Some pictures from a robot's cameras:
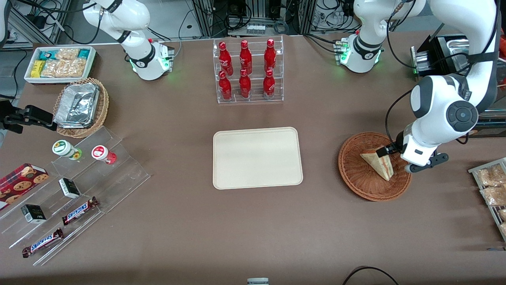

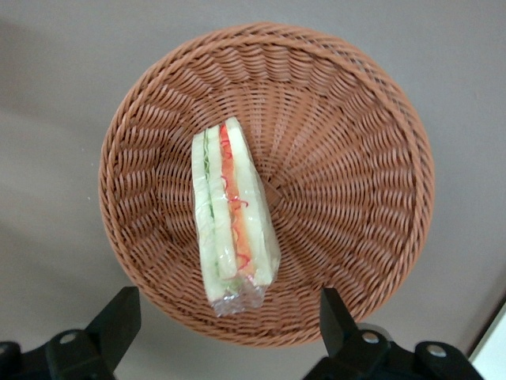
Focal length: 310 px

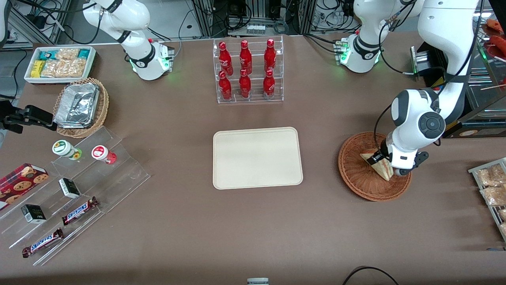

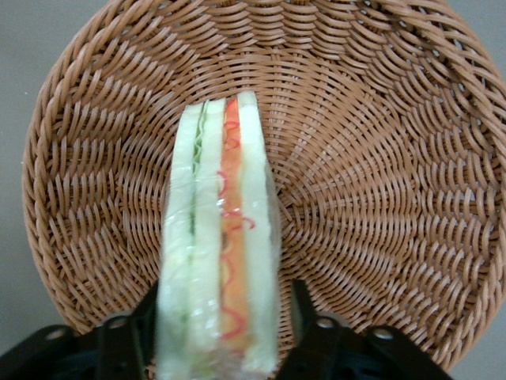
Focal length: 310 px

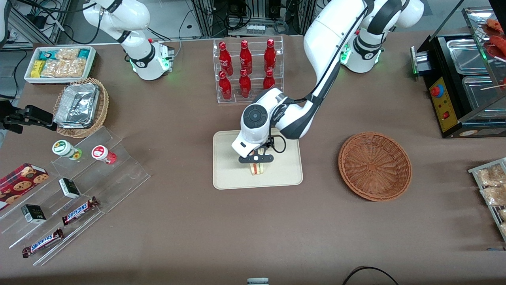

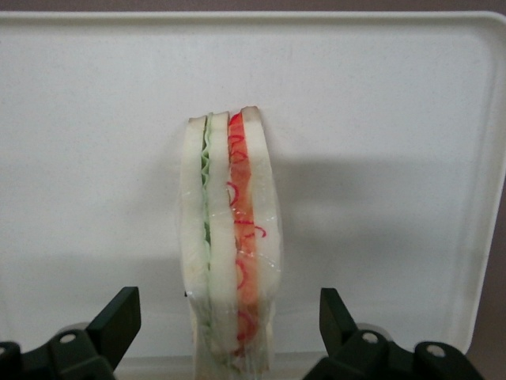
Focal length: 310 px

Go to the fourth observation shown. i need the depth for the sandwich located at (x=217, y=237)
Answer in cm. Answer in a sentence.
Seen from the camera, the sandwich located at (x=217, y=237) lies at a depth of 14.0 cm.

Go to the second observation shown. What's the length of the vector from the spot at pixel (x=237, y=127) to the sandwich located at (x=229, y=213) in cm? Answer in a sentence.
The direct distance between the spot at pixel (x=237, y=127) and the sandwich located at (x=229, y=213) works out to 7.9 cm.

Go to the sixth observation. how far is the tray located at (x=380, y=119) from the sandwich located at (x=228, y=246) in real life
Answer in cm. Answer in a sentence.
The 3D distance between the sandwich located at (x=228, y=246) and the tray located at (x=380, y=119) comes to 13.5 cm.

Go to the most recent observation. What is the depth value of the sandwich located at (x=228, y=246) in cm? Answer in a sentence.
The depth of the sandwich located at (x=228, y=246) is 14.7 cm.

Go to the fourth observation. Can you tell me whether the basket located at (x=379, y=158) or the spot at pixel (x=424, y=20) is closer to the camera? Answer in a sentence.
Between the spot at pixel (x=424, y=20) and the basket located at (x=379, y=158), the nearer to the camera turns out to be the spot at pixel (x=424, y=20).

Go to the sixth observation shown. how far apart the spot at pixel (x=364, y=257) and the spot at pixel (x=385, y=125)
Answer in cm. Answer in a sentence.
The spot at pixel (x=364, y=257) and the spot at pixel (x=385, y=125) sit about 9.7 cm from each other.

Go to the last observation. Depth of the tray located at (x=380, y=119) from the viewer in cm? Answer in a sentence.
From the lens, the tray located at (x=380, y=119) is about 20.5 cm away.

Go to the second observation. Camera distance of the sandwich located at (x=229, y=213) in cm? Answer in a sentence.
The photo places the sandwich located at (x=229, y=213) at a depth of 22.6 cm.

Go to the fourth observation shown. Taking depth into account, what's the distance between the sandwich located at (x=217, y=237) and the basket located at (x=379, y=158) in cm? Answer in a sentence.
From the sandwich located at (x=217, y=237) to the basket located at (x=379, y=158) it is 12.4 cm.

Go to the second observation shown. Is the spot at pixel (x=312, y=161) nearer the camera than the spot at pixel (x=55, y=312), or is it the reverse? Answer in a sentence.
Between the spot at pixel (x=312, y=161) and the spot at pixel (x=55, y=312), the one that comes first in depth is the spot at pixel (x=312, y=161).

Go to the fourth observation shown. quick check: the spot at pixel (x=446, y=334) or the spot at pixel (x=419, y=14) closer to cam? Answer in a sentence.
When the spot at pixel (x=446, y=334) and the spot at pixel (x=419, y=14) are compared by distance to the camera, the closer is the spot at pixel (x=419, y=14).

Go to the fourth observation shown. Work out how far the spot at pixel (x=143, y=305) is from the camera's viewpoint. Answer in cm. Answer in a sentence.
From where the picture was taken, the spot at pixel (x=143, y=305) is about 12.8 cm away.

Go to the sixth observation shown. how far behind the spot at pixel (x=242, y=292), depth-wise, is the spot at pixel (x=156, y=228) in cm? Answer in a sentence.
Along the optical axis, the spot at pixel (x=156, y=228) is offset behind the spot at pixel (x=242, y=292) by 8.4 cm.

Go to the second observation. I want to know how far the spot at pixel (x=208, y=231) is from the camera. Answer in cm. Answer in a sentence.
Measured from the camera, the spot at pixel (x=208, y=231) is 22.3 cm away.

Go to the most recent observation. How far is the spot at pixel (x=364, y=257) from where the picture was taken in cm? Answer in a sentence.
In camera coordinates, the spot at pixel (x=364, y=257) has a depth of 23.1 cm.

